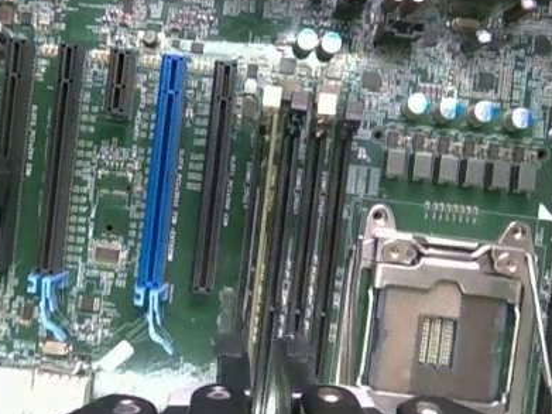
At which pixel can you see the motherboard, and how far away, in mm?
[113,168], 219 mm

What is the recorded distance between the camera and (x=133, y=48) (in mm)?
217

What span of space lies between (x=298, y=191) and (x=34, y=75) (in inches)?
4.57

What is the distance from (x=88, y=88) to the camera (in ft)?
0.709

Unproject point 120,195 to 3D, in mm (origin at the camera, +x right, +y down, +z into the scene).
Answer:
(-63, -5, 219)

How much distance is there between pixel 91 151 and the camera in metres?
0.218

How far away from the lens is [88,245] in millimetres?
219

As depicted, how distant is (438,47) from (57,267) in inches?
6.94

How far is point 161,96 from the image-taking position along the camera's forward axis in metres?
0.209

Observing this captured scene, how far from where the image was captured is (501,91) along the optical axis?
0.758ft

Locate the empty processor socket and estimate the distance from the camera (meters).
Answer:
[441,325], 0.230 meters

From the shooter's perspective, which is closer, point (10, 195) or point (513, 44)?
point (10, 195)

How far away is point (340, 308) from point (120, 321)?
8.9cm

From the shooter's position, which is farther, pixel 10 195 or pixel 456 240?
pixel 456 240

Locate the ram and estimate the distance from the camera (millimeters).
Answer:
[267,255], 224 millimeters

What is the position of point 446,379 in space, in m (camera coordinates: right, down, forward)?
(0.068, 0.069, 0.231)

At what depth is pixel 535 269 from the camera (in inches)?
9.12

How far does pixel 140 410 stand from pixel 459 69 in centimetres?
18.7

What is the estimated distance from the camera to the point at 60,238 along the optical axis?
216 millimetres
